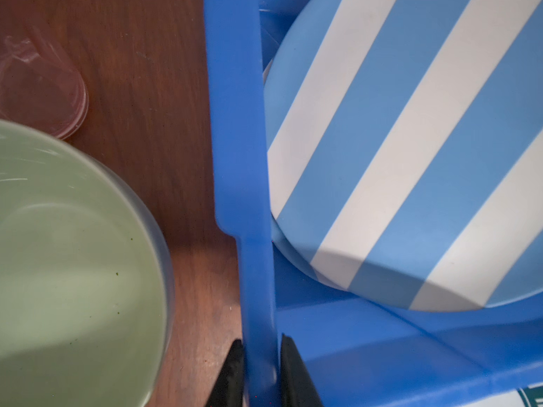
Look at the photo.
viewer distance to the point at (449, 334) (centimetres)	13
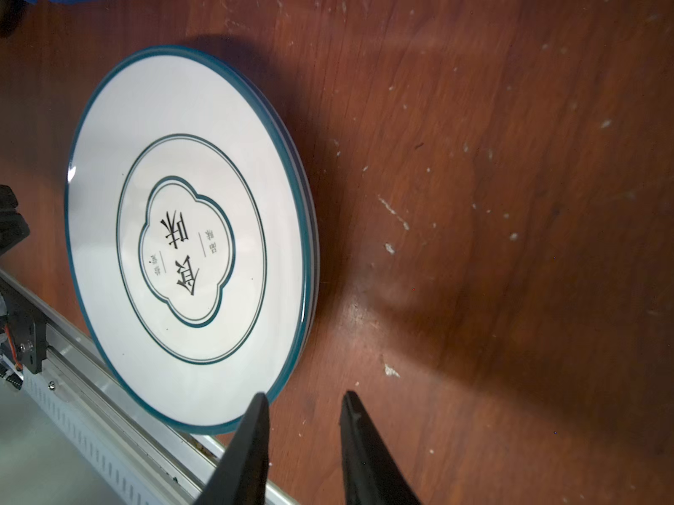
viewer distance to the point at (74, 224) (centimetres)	18
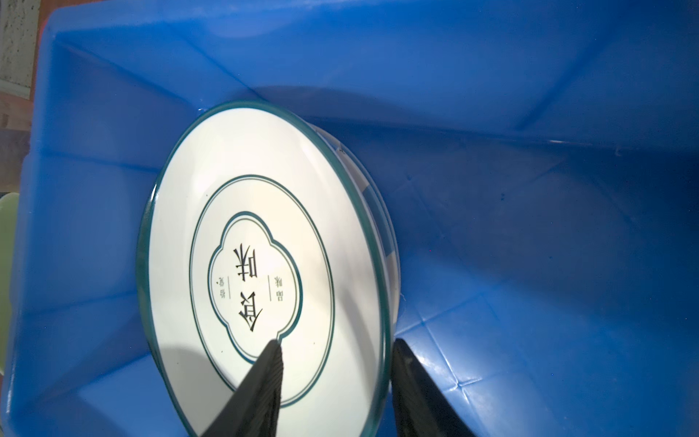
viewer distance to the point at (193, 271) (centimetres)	18
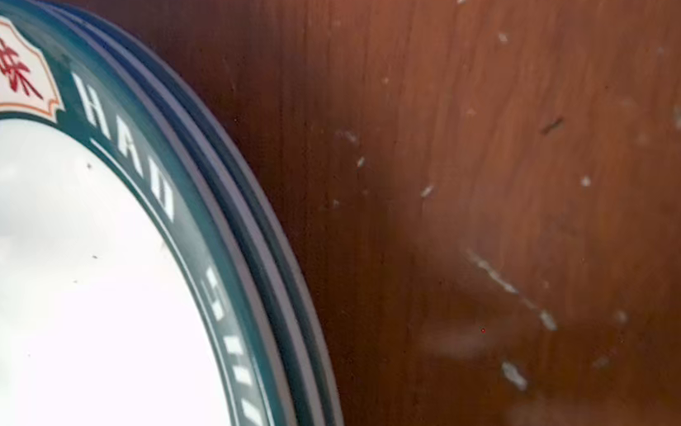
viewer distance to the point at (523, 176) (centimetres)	10
